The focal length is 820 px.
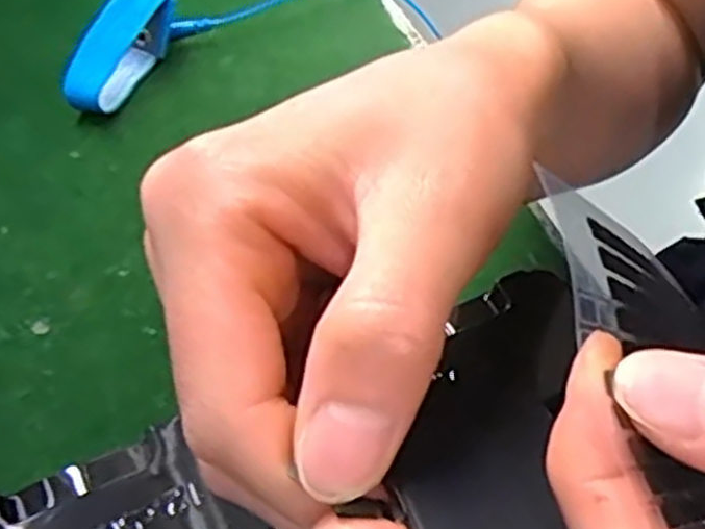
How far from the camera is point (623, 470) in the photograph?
4.71 inches

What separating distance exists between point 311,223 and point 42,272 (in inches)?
9.32

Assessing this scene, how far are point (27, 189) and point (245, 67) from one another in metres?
0.124

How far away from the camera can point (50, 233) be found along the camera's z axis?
1.236 ft

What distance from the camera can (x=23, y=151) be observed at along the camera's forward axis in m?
0.417

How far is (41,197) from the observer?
0.393 m

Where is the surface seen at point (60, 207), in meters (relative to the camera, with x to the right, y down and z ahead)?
(-0.125, -0.023, 0.388)

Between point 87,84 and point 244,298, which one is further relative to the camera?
point 87,84

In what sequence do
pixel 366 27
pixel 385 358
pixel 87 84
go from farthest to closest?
pixel 366 27
pixel 87 84
pixel 385 358

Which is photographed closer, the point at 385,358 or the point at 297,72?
the point at 385,358

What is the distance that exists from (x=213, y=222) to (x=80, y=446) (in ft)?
0.593

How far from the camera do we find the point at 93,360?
32.6 centimetres

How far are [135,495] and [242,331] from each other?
0.125m

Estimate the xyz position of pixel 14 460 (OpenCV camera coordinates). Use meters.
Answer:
(-0.116, 0.069, 0.298)

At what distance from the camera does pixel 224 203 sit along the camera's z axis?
152mm

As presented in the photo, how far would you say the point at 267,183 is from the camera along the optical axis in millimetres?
154

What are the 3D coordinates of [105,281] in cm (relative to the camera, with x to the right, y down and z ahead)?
(-9.9, 0.9, 35.6)

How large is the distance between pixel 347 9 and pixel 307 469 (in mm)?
384

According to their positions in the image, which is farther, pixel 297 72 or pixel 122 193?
pixel 297 72

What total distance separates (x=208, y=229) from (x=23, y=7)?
1.339 ft

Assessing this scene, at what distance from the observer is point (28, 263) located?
36.5cm

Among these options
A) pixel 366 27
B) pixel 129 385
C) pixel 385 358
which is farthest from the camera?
pixel 366 27

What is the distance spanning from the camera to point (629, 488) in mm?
118
